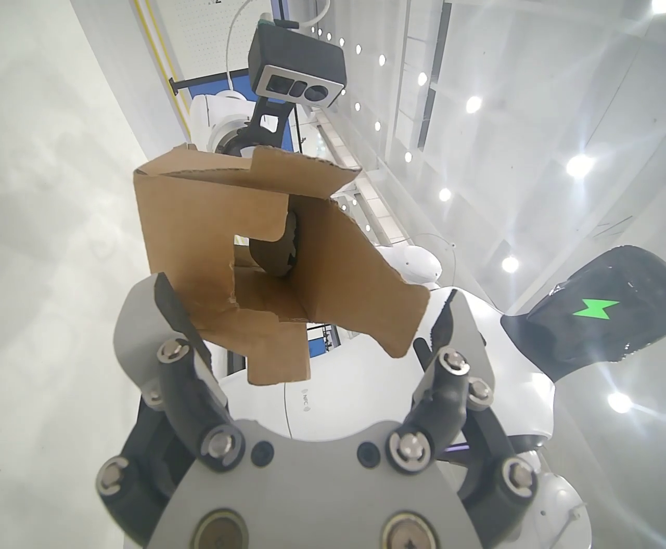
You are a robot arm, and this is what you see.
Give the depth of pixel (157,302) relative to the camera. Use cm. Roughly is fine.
9 cm

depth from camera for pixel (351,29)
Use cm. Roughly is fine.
527 cm

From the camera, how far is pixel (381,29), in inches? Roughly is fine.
179 in

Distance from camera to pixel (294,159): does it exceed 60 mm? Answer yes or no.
Yes

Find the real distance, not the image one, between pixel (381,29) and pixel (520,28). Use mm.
2844 mm

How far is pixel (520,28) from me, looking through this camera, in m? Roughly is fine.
2.72 m

